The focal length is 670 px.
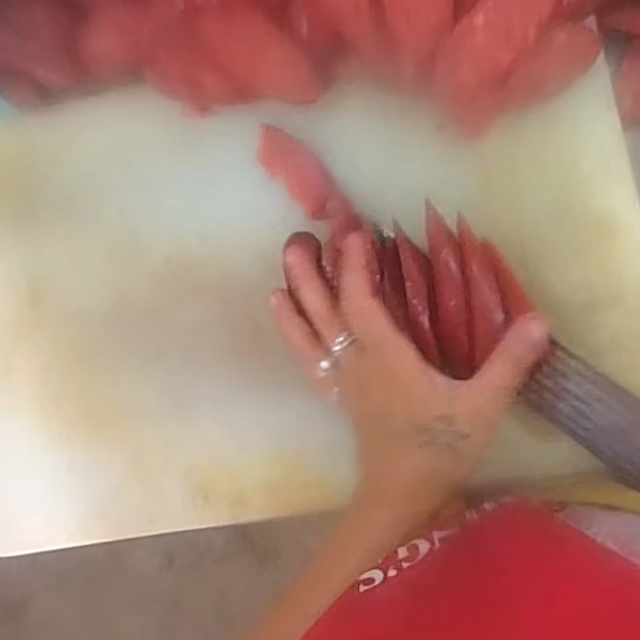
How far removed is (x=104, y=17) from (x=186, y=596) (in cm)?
115.5

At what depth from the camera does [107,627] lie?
1.363 m

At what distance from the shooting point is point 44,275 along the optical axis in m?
0.458

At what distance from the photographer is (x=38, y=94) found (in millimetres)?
476

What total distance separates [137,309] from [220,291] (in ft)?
0.183

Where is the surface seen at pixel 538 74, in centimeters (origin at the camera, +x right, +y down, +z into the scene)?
(13.2, -14.8, 39.7)

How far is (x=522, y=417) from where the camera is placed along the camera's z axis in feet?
1.280

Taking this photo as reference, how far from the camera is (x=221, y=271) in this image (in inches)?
17.18

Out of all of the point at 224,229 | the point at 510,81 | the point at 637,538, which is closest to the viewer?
the point at 637,538

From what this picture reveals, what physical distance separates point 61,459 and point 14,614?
118.4 centimetres

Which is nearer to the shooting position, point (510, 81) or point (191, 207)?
point (510, 81)

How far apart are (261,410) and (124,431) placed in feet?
0.291

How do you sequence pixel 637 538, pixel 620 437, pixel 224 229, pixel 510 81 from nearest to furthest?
pixel 637 538
pixel 620 437
pixel 510 81
pixel 224 229

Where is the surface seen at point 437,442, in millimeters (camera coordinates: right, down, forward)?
(59, 61, 335)

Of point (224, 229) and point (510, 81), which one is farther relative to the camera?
point (224, 229)

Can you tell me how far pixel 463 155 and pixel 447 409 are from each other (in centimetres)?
16.7

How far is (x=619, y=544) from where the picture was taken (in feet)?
0.951

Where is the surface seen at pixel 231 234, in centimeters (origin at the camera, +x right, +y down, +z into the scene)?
(-5.6, -5.6, 43.7)

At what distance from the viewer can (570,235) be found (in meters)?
0.391

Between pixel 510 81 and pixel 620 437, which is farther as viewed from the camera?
pixel 510 81

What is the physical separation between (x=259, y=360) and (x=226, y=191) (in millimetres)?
112

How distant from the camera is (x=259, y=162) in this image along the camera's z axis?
0.437m

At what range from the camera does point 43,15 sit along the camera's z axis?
45.3 centimetres
